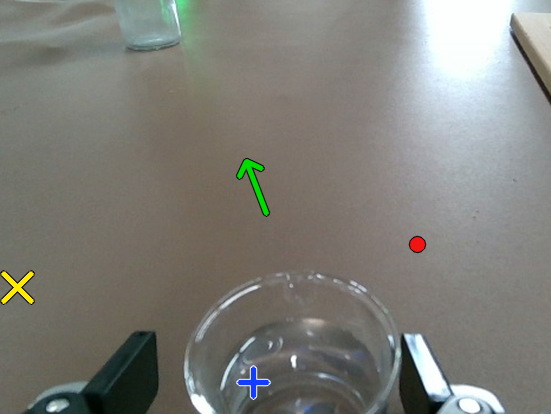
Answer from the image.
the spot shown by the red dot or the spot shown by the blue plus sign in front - The spot shown by the blue plus sign
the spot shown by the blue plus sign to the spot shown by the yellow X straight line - 13.1 centimeters
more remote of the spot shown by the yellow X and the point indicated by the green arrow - The point indicated by the green arrow
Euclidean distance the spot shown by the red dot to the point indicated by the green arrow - 13.2 centimeters
